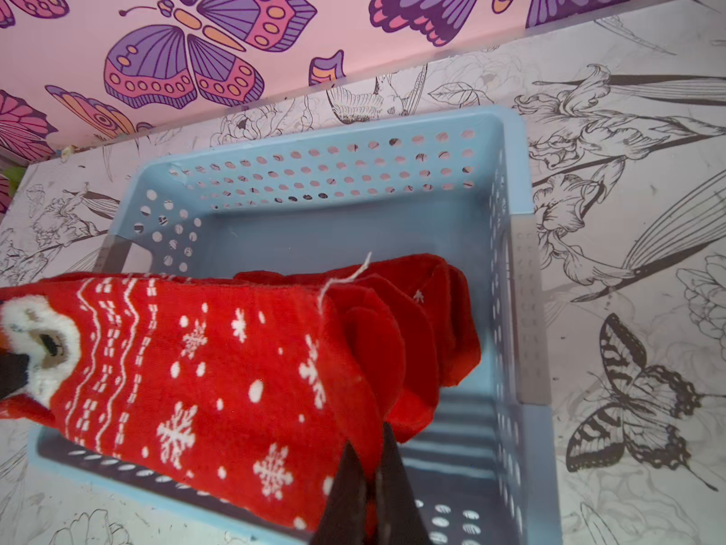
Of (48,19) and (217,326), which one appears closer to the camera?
(217,326)

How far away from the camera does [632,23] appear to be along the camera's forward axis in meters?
0.252

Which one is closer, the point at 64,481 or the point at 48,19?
the point at 64,481

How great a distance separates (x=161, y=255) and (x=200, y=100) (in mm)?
246

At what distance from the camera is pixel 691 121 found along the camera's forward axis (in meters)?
0.214

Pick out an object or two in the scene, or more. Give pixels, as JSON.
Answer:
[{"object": "loose thread", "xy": [362, 267]}]

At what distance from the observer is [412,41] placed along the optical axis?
0.326 meters

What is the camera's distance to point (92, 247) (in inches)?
14.93

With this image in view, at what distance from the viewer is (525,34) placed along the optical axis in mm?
288

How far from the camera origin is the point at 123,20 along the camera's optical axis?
0.323 metres

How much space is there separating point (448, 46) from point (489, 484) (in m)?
0.374

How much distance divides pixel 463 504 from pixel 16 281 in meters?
0.567

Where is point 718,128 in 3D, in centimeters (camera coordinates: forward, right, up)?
(20.7, 24.8, 9.3)

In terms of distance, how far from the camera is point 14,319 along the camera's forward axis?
0.567 feet

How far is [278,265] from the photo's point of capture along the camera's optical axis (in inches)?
10.99

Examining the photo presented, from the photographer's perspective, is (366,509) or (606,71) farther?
(606,71)

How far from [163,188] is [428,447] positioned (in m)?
0.286

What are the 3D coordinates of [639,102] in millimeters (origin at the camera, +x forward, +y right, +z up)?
(230, 212, 122)
